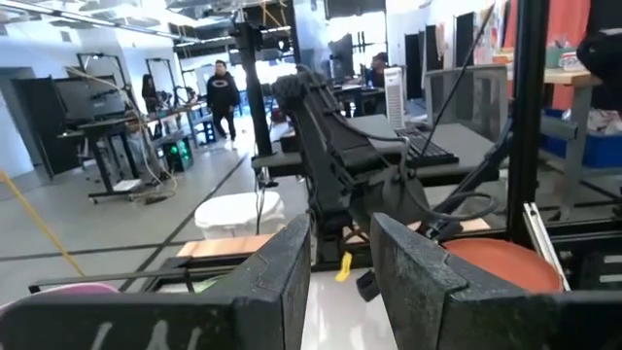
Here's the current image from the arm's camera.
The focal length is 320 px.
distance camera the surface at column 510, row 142 2 ft
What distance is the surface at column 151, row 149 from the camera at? 14 ft
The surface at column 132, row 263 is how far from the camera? 8 ft
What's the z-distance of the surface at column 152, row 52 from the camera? 16 ft
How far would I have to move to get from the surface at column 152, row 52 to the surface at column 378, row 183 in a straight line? 18 ft
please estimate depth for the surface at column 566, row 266 2 ft
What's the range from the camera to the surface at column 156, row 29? 15 ft
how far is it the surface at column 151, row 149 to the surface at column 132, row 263 7 ft
